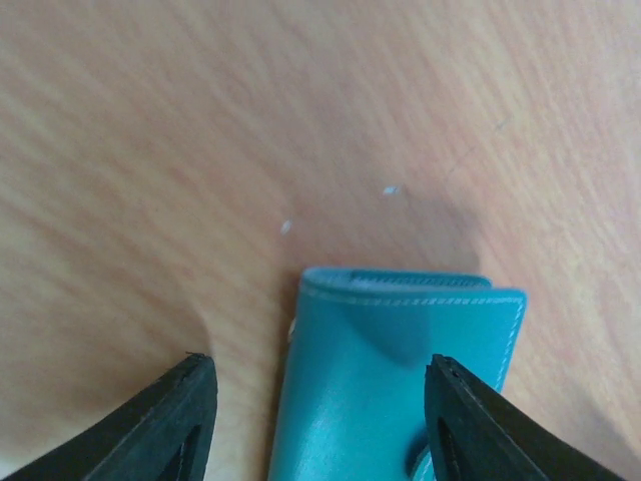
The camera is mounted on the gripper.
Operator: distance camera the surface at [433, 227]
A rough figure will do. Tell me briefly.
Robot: About 5 in from the camera.
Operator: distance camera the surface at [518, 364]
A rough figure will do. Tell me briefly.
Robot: About 7 in from the camera.
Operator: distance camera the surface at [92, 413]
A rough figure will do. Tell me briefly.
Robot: About 3 in from the camera.
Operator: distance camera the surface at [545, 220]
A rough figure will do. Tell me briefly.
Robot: About 6 in from the camera.
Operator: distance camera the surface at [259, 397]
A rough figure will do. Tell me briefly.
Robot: About 4 in from the camera.
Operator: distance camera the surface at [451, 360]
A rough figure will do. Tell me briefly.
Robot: About 3 in from the camera.
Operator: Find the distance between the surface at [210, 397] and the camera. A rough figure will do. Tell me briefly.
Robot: Maybe 4 in.
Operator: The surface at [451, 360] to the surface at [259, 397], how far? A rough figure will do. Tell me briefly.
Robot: That's roughly 2 in.
